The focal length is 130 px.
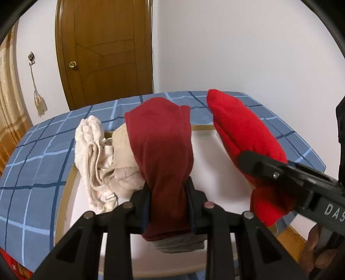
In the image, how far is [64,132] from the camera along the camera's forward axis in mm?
326

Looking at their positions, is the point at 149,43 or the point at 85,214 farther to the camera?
the point at 149,43

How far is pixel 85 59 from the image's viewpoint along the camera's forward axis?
766mm

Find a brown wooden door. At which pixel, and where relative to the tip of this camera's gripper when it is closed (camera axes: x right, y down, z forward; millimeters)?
[108,54], offset (-541, -863, 733)

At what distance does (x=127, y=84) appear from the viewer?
116.4cm

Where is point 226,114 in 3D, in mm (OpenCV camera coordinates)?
(58, -34, 123)

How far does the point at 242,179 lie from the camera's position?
0.21 metres

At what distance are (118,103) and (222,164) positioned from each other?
0.41m

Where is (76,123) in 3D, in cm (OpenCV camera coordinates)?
(-31.2, -7.9, 35.9)

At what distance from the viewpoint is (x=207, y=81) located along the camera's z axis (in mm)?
822

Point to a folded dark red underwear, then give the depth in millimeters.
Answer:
(160, 146), 104 millimeters

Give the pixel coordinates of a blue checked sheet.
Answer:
(37,177)

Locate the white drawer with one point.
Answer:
(213, 164)

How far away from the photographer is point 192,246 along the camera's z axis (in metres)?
0.09

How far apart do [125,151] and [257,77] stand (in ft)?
2.31

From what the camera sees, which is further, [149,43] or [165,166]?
[149,43]

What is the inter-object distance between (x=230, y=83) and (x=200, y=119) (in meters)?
0.52

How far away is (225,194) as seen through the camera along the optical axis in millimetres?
193

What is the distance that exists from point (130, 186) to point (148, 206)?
0.278 feet

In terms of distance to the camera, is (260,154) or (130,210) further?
(260,154)

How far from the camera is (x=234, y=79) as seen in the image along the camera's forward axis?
0.63 metres
